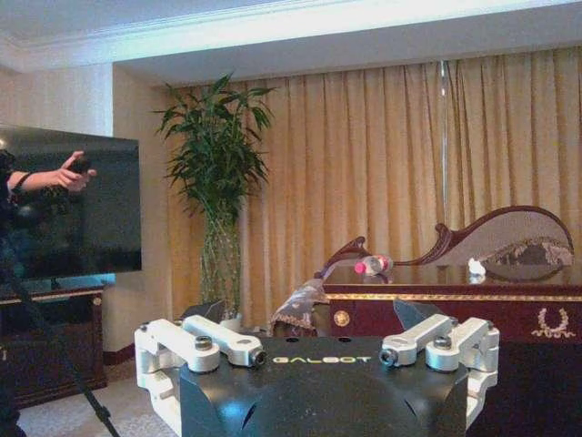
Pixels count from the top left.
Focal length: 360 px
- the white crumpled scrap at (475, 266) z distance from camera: 109 cm.
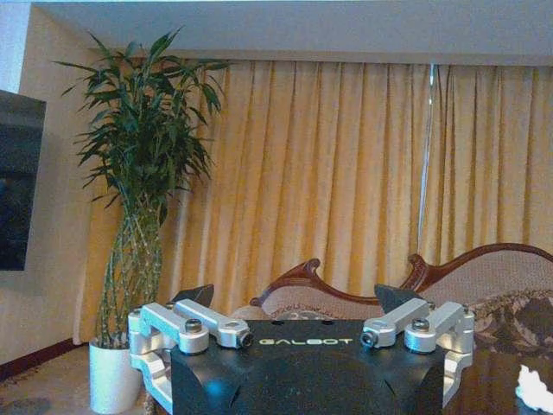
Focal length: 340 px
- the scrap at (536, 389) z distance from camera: 47 cm.
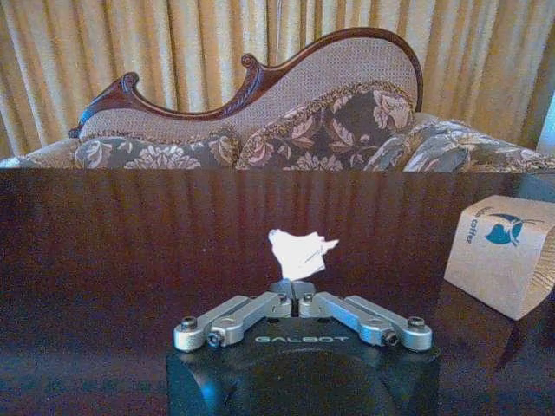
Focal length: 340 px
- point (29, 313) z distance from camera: 24 cm.
